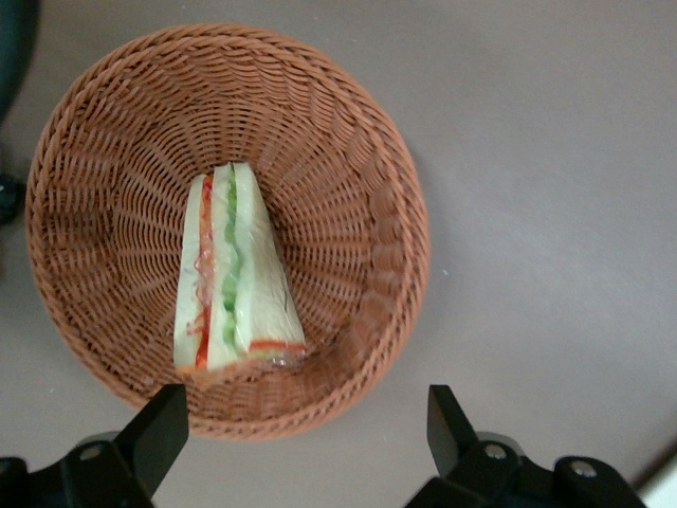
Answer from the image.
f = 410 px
Between the reddish-brown wicker basket seen at (x=349, y=159) and the sandwich seen at (x=231, y=275), what's closest to the camera?
A) the reddish-brown wicker basket
B) the sandwich
B) the sandwich
Tell me which of the spot at pixel (x=266, y=50) and the spot at pixel (x=644, y=275) is more distant from the lens.
A) the spot at pixel (x=266, y=50)
B) the spot at pixel (x=644, y=275)
B) the spot at pixel (x=644, y=275)
Where along the depth axis is the spot at pixel (x=83, y=350), counting from the camera?
A) 14.3 centimeters
B) 9.7 centimeters
C) 31.2 centimeters
D) 21.1 centimeters
C) 31.2 centimeters
Work out how far the spot at pixel (x=358, y=70) is from the camera's viewpoint.
A) 44.4 centimeters
B) 30.3 centimeters
B) 30.3 centimeters
What's the camera depth reading for the spot at pixel (x=342, y=118)?
A) 17.3 centimeters
B) 27.1 centimeters
C) 7.1 centimeters
D) 11.1 centimeters
B) 27.1 centimeters
Range to the spot at pixel (x=498, y=318)?
A) 48.1 centimeters
B) 32.5 centimeters
C) 71.2 centimeters
D) 22.0 centimeters
B) 32.5 centimeters
